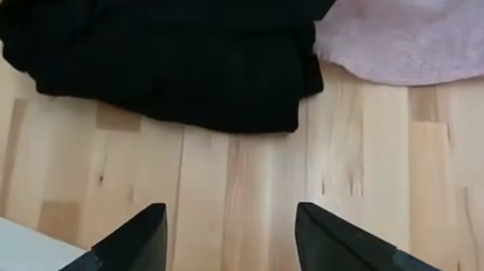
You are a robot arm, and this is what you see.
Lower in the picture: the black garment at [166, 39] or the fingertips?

The fingertips

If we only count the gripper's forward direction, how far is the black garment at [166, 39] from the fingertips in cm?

~22.5 cm

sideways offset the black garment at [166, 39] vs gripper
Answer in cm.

Left by 3.3 cm

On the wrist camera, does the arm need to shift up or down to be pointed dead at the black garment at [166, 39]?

Up

